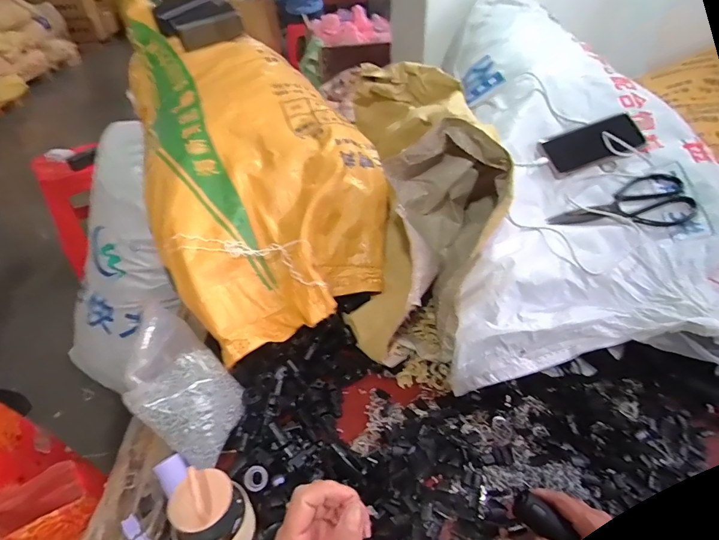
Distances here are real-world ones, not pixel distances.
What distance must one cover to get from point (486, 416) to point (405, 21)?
1.24 meters

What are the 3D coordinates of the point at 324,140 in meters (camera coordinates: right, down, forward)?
(-0.060, -0.220, 0.714)

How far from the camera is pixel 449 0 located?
1.02m

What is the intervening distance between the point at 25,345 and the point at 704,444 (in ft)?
6.33

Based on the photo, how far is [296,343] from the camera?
653mm

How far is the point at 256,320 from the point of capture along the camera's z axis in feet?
2.09

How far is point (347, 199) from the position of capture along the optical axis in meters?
0.65

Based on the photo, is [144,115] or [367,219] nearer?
[367,219]

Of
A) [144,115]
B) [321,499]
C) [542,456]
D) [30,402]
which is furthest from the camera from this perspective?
[30,402]

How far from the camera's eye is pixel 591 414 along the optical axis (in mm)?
577

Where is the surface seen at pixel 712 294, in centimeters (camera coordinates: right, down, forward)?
(45.9, 3.2, 54.7)

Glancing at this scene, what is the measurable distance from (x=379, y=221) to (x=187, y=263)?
0.31 m

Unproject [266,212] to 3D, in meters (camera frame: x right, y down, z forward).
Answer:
(-0.149, -0.093, 0.678)

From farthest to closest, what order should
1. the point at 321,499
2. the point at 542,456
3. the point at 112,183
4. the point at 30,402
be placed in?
the point at 30,402, the point at 112,183, the point at 542,456, the point at 321,499

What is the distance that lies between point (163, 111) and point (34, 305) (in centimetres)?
122.5

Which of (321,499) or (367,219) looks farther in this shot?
(367,219)

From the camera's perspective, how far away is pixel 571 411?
578 mm

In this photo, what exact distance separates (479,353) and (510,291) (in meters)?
0.10

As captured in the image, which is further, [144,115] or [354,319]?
[144,115]

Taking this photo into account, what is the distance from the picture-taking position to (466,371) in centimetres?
57.9

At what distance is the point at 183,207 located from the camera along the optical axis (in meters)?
0.64

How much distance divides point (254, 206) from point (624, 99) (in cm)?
65.3

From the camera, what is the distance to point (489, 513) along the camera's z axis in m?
0.50
